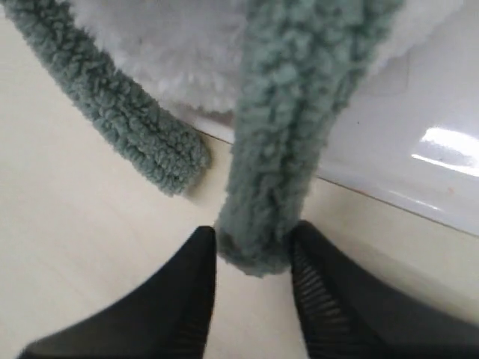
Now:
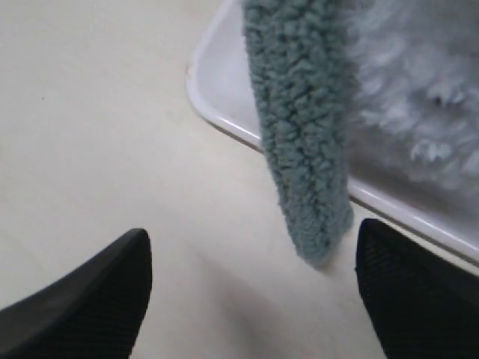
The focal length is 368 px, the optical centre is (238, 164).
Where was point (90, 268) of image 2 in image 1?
on the gripper
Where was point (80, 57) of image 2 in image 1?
[15, 56]
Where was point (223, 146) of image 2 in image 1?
hidden
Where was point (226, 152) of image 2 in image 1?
hidden
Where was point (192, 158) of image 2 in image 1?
hidden
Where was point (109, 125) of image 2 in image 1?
[40, 109]
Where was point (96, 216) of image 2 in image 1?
[37, 187]
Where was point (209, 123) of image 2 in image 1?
hidden
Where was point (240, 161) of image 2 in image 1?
hidden
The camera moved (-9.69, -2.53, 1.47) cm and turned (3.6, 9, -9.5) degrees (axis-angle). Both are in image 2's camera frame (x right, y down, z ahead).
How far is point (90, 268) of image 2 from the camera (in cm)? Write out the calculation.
Match in image 1: it moves with the camera, so can't triangulate
Depth by eye ≈ 8.9 cm
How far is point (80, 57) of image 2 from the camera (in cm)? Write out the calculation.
Match in image 1: (15, 56)
Lens distortion: small
Without the rotation = (15, 56) rotated by (-3.6, -9, 9.5) degrees = (-45, 27)
Parallax in x = -45 - 80 = -125 px
Pixels from centre = -45 - 238 = -283 px
Depth = (focal length * move right - pixels from centre * move ahead) / parallax = (368 * (-9.69) - (-283) * 1.47) / (-125) = (-3565.92 - (-416.01)) / (-125) = -3149.91 / (-125) = 25.2 cm
